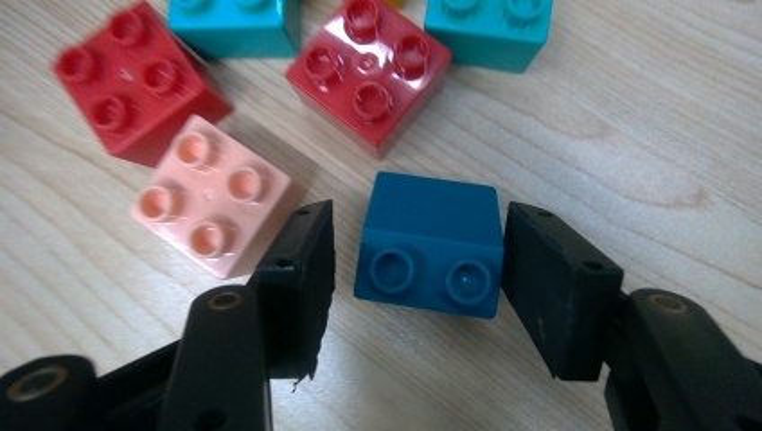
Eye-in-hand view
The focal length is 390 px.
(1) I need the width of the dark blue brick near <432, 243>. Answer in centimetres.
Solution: 3.1
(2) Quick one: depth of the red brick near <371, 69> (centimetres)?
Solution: 10.0
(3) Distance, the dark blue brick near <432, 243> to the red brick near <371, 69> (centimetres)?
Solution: 4.8
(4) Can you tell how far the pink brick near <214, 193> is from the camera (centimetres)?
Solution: 9.9
